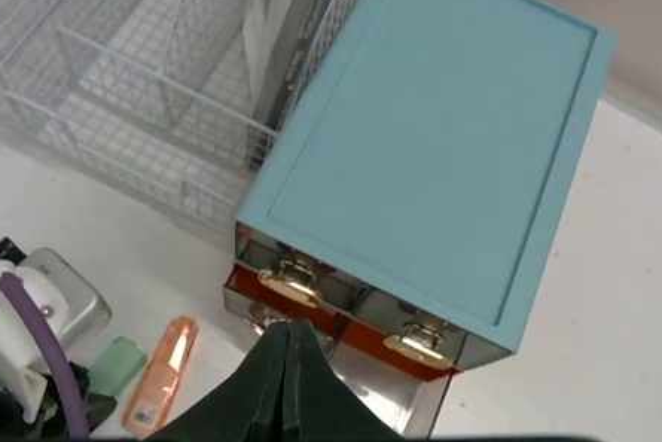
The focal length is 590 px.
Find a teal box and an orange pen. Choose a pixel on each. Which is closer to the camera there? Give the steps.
Teal box: at (414, 182), depth ≈ 33.0 cm
Orange pen: at (146, 415), depth ≈ 39.5 cm
Compare the depths: 33.0 < 39.5
Answer: teal box
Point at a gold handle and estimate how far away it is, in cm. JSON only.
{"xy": [295, 279], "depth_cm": 32.8}
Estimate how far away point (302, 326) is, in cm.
14.0
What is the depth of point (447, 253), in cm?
31.8
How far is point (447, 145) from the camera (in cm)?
34.0
